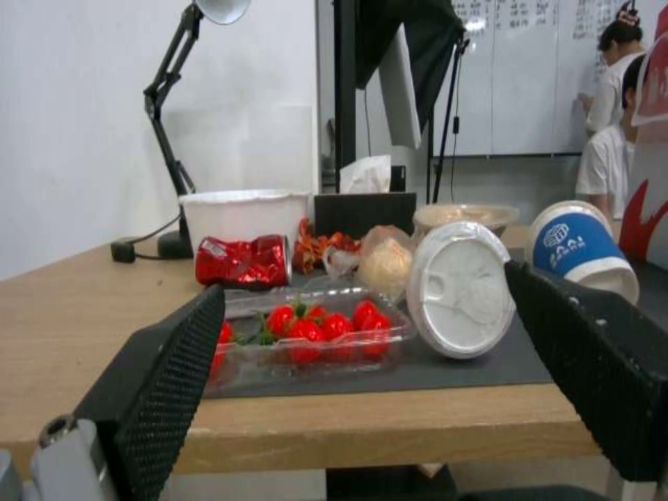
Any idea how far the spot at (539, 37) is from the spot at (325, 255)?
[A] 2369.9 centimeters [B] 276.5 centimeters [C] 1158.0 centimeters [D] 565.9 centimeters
B
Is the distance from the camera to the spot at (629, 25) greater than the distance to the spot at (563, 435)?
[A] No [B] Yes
B
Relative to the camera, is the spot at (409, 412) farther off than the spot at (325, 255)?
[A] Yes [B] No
B
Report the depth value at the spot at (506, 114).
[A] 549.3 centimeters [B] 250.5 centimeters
B
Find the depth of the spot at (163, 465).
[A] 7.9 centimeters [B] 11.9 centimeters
A
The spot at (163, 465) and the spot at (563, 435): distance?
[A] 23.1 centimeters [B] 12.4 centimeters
A
